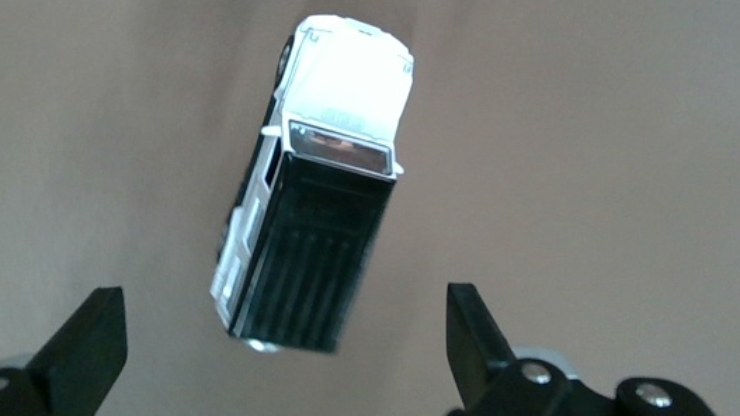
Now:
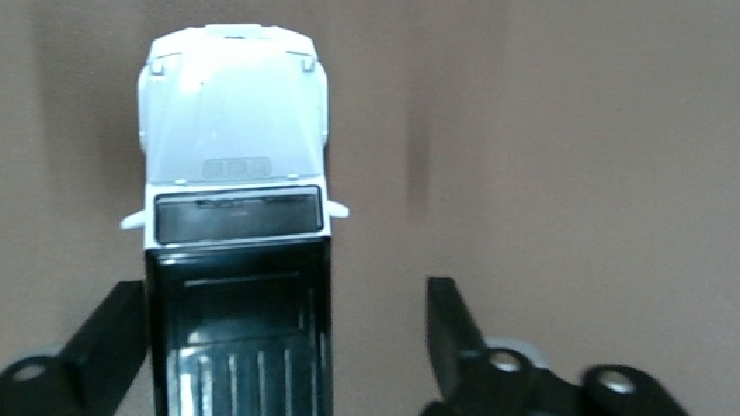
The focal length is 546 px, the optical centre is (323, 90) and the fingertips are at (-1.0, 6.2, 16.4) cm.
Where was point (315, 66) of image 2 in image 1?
[410, 70]
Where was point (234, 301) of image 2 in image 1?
[325, 200]
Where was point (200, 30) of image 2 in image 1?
[342, 19]
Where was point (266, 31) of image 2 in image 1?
[384, 36]
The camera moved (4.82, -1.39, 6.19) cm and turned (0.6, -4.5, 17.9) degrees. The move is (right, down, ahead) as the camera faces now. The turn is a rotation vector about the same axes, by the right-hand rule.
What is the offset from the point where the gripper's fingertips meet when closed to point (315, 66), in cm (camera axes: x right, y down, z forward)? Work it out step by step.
Match in image 1: (410, 70)
Lens distortion: small
With the camera's turn undone = (410, 70) rotated by (-0.6, 4.5, -17.9) degrees = (444, 43)
Parallax in x = 444 - 315 = 129 px
Pixels from centre = 444 - 323 = 121 px
Depth = (focal length × move right - pixels from centre × move ahead) / parallax = (546 × 4.82 - 121 × 6.19) / 129 = (2631.72 - 748.99) / 129 = 1882.73 / 129 = 14.6 cm
Right of the camera = (x - centre x) × depth / focal length = (315 - 323) × 14.6 / 546 = -0.2 cm
Down from the camera = (y - centre y) × depth / focal length = (66 - 90) × 14.6 / 546 = -0.6 cm
From the fingertips = (right, down, depth) - fingertips = (-0.2, -0.6, 14.6) - (-1.0, 6.2, 16.4) = (0.8, -6.8, -1.8) cm
Between the fingers? no
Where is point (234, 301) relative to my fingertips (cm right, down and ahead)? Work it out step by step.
Match in image 1: (325, 200)
Lens distortion: small
With the camera's turn undone = (325, 200) rotated by (-0.6, 4.5, -17.9) degrees = (402, 194)
Parallax in x = 402 - 234 = 168 px
Pixels from centre = 402 - 323 = 79 px
Depth = (focal length × move right - pixels from centre × move ahead) / parallax = (546 × 4.82 - 79 × 6.19) / 168 = (2631.72 - 489.01) / 168 = 2142.71 / 168 = 12.8 cm
Right of the camera = (x - centre x) × depth / focal length = (234 - 323) × 12.8 / 546 = -2.1 cm
Down from the camera = (y - centre y) × depth / focal length = (301 - 90) × 12.8 / 546 = 4.9 cm
From the fingertips = (right, down, depth) - fingertips = (-2.1, 4.9, 12.8) - (-1.0, 6.2, 16.4) = (-1.1, -1.3, -3.6) cm
Between the fingers? maybe
